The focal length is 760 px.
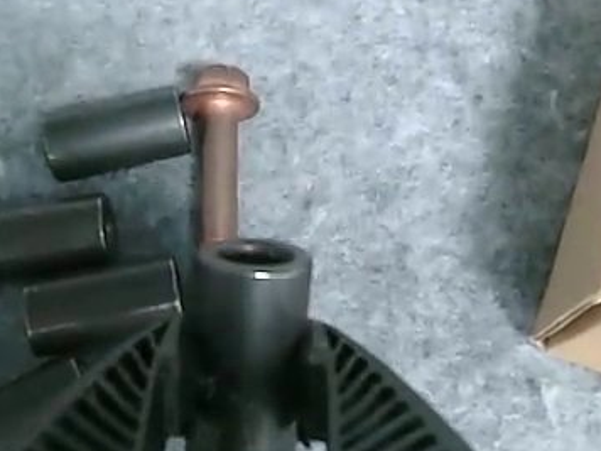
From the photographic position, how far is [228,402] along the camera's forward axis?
12.1 centimetres

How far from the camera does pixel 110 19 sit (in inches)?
8.13

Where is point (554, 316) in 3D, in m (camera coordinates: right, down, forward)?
(0.054, 0.019, 0.165)

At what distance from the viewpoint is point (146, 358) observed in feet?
0.382

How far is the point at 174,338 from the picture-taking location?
0.121m

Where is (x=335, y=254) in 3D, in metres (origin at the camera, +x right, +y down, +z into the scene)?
(0.008, 0.007, 0.185)

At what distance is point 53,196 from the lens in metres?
0.187

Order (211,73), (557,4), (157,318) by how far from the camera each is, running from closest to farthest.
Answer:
(157,318), (211,73), (557,4)

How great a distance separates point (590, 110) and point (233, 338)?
0.429 ft

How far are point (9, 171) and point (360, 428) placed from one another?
0.125 metres

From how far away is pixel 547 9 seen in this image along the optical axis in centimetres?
21.5

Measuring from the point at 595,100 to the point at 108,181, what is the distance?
0.129 m

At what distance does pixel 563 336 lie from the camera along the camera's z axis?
0.168 metres

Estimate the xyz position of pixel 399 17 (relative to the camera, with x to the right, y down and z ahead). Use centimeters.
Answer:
(2.8, -5.8, 21.1)

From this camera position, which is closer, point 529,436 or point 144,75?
point 529,436

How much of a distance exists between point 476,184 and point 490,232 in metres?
0.013

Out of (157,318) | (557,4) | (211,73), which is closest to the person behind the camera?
(157,318)

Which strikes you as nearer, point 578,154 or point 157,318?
point 157,318

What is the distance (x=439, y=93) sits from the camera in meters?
0.203

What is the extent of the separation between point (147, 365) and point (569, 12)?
0.536 feet

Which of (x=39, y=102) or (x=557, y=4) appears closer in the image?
(x=39, y=102)

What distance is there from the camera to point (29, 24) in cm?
20.5
